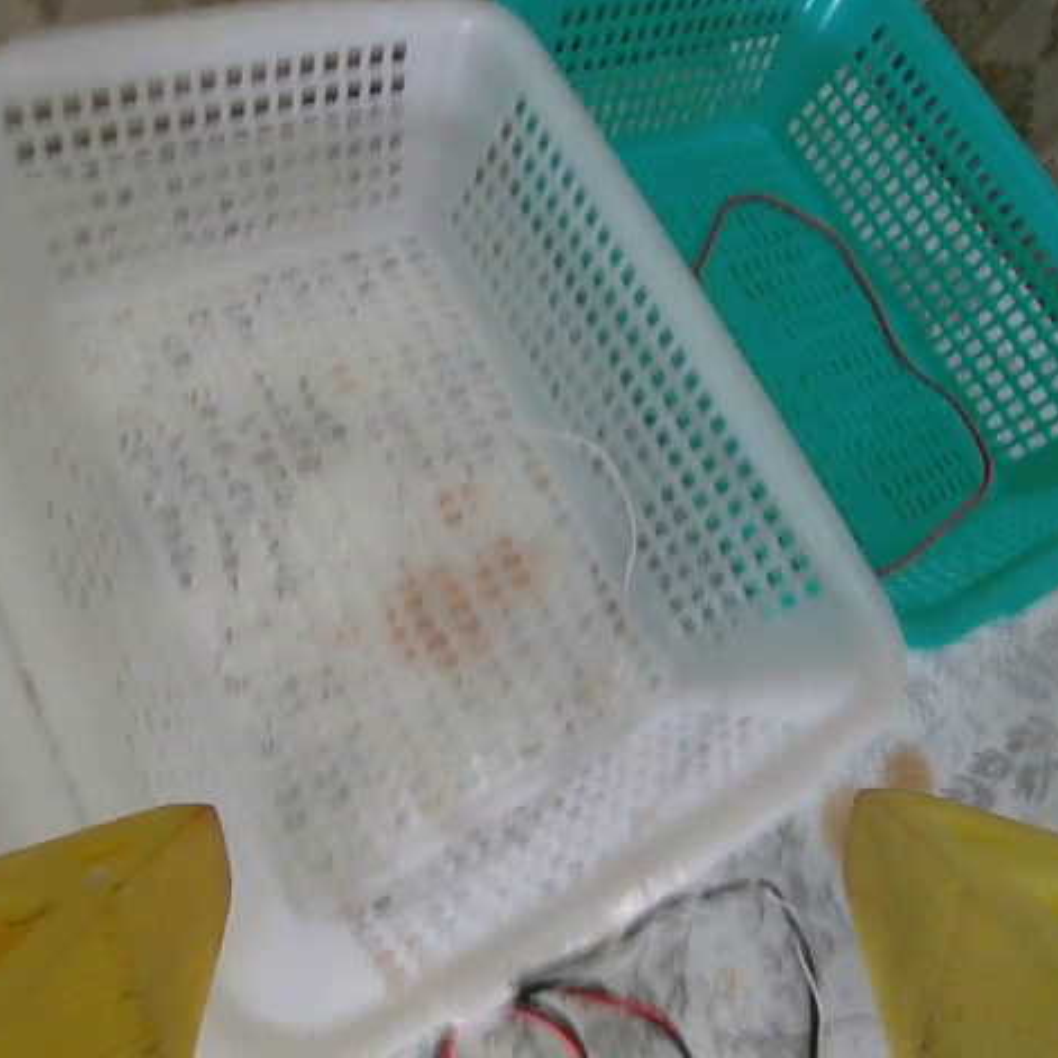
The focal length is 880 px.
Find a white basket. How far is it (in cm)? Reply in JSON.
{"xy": [304, 329], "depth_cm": 41.1}
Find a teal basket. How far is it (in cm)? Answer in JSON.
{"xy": [818, 93], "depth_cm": 53.2}
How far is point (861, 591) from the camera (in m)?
0.317
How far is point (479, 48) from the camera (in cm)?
37.7
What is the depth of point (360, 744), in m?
0.349
